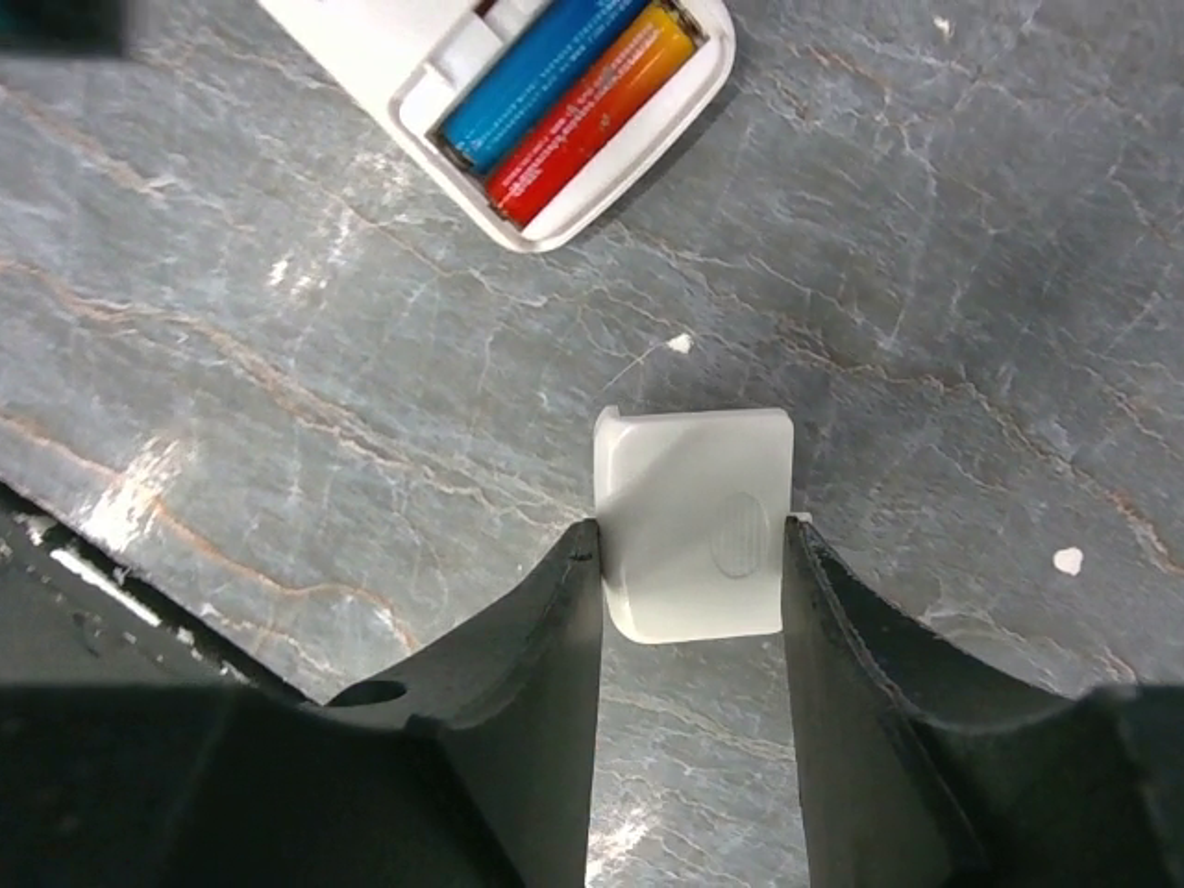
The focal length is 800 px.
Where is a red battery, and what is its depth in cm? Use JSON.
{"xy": [650, 54], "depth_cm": 12.9}
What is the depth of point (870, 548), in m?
0.17
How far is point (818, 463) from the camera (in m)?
0.17
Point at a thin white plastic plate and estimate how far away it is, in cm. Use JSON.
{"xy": [692, 470], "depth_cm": 14.0}
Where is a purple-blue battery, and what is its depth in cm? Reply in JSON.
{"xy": [485, 147], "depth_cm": 13.4}
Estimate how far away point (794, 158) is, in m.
0.15
